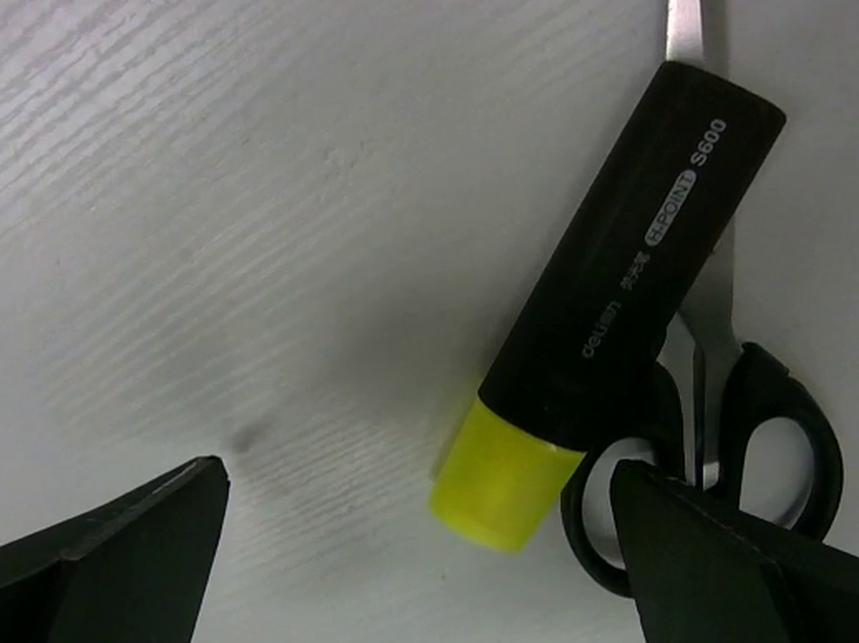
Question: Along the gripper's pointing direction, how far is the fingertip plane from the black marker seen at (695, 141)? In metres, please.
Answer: about 0.023 metres

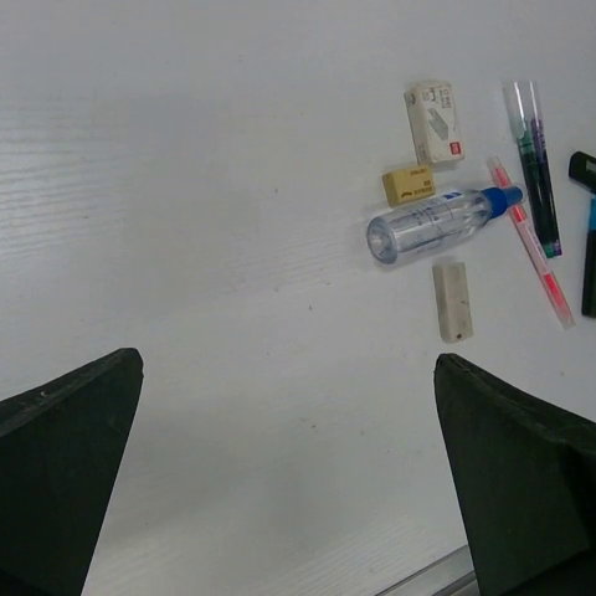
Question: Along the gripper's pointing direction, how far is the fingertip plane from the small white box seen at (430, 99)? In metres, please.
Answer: about 0.237 metres

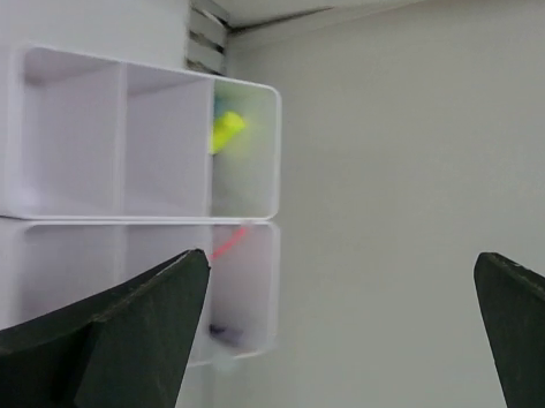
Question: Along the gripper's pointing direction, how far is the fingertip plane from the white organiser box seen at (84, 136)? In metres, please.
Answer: about 0.127 metres

